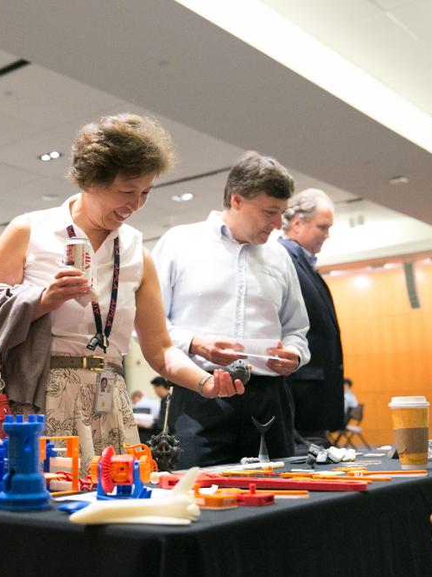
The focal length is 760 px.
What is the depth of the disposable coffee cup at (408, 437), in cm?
160.5
